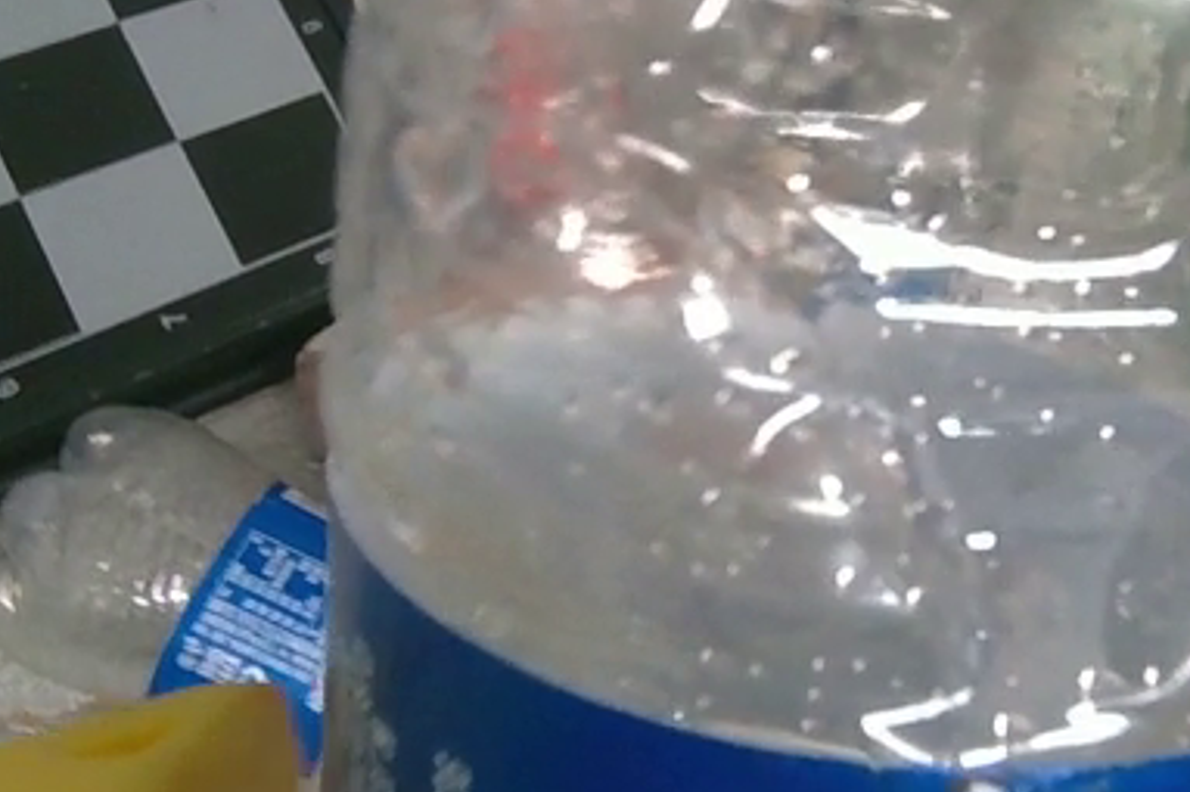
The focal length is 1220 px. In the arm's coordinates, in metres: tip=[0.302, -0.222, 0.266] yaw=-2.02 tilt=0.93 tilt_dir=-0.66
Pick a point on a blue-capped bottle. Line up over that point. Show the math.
Blue-capped bottle: at (890, 554)
Where the gripper would land: (740, 749)
Gap right in the image ~ -0.001 m
Gap up in the image ~ 0.007 m
Image right, in the arm's axes = (cos(yaw), sin(yaw)) = (cos(-2.02), sin(-2.02)) = (-0.434, -0.901)
Image up, in the arm's axes = (-sin(yaw), cos(yaw)) = (0.901, -0.434)
Move = gap right * image right + gap up * image up = -0.001 * (-0.434, -0.901) + 0.007 * (0.901, -0.434) = (0.007, -0.002) m
Goal = tip + move = (0.302, -0.222) + (0.007, -0.002) = (0.309, -0.224) m
Distance to move = sqrt(0.007**2 + (-0.002)**2) = 0.007 m
Already lined up (within 0.02 m)? 0.007 < 0.02, so yes
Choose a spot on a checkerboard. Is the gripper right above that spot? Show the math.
Checkerboard: at (29, 7)
Where the gripper would land: (740, 749)
Gap right in the image ~ -0.138 m
Gap up in the image ~ 0.199 m
Image right, in the arm's axes = (cos(yaw), sin(yaw)) = (cos(-2.02), sin(-2.02)) = (-0.434, -0.901)
Image up, in the arm's axes = (-sin(yaw), cos(yaw)) = (0.901, -0.434)
Move = gap right * image right + gap up * image up = -0.138 * (-0.434, -0.901) + 0.199 * (0.901, -0.434) = (0.239, 0.038) m
Goal = tip + move = (0.302, -0.222) + (0.239, 0.038) = (0.541, -0.184) m
Distance to move = sqrt(0.239**2 + 0.038**2) = 0.242 m
Lined up (within 0.02 m)? 0.242 >= 0.02, so no
